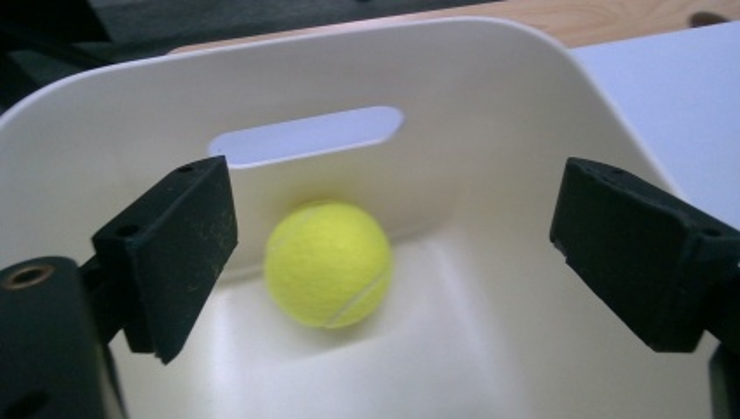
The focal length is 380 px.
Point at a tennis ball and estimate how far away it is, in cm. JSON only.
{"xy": [327, 252], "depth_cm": 17.5}
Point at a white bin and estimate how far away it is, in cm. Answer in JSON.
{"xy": [491, 341], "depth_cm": 21.5}
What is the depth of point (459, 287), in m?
0.23
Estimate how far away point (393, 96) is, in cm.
15.6
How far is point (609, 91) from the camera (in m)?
0.32
